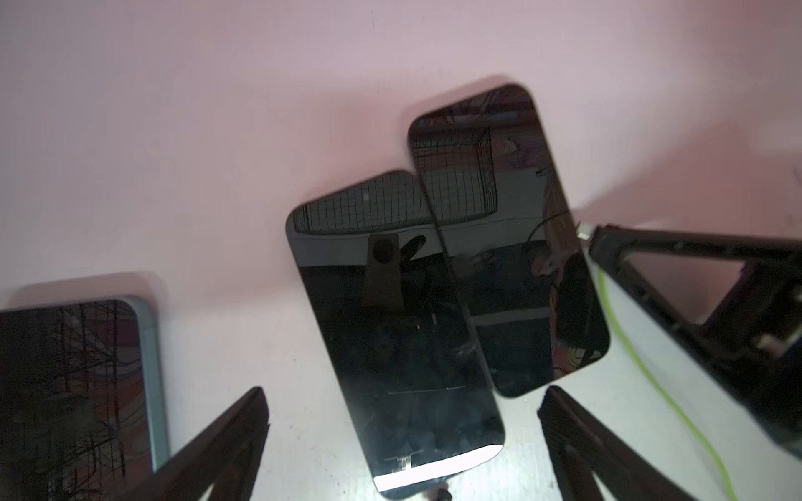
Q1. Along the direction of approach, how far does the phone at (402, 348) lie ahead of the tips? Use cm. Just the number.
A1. 4.3

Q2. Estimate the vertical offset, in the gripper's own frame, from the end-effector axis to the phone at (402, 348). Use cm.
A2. down 2.0

